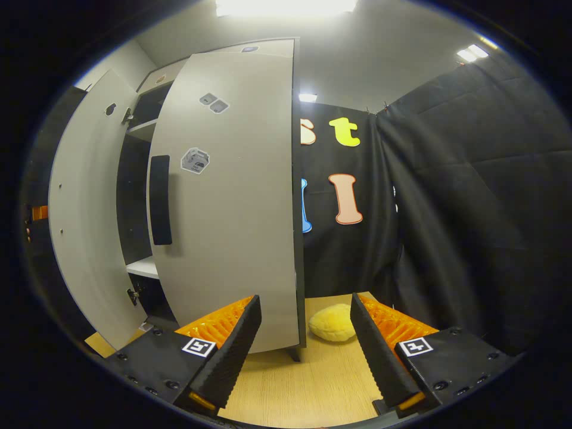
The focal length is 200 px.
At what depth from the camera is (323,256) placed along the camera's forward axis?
3.046 ft

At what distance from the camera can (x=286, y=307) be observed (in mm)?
348

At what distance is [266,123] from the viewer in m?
0.290

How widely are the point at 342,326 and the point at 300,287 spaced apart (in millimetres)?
323

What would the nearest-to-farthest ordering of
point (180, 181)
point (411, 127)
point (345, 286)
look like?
point (180, 181), point (411, 127), point (345, 286)

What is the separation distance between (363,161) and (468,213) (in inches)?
26.60

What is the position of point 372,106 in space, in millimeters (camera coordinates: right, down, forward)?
(572, -858, 1017)

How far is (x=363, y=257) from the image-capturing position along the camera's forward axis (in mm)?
975

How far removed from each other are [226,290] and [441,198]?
0.831m

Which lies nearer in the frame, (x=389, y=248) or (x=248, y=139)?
(x=248, y=139)

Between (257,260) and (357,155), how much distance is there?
946mm

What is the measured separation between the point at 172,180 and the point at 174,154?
44 mm

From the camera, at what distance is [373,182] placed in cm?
97.2

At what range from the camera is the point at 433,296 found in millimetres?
589

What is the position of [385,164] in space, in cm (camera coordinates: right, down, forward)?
(56.7, -33.6, 95.4)

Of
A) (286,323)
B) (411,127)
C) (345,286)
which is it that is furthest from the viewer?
(345,286)

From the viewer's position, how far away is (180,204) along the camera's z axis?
0.820ft

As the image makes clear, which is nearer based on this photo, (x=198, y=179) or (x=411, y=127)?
(x=198, y=179)

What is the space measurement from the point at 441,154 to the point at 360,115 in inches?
26.82

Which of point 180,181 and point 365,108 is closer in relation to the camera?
point 180,181

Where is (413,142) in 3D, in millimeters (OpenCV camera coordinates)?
(606, -410, 706)

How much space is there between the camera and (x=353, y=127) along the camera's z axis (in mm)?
1010

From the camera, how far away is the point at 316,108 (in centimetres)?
100.6
